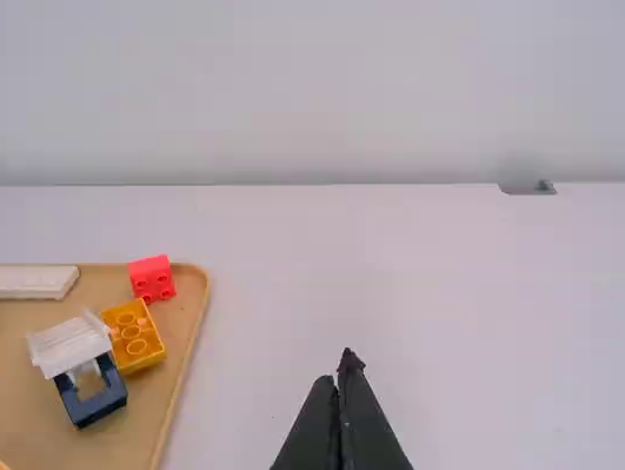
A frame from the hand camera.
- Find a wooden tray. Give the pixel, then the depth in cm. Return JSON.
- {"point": [115, 455], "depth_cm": 28.1}
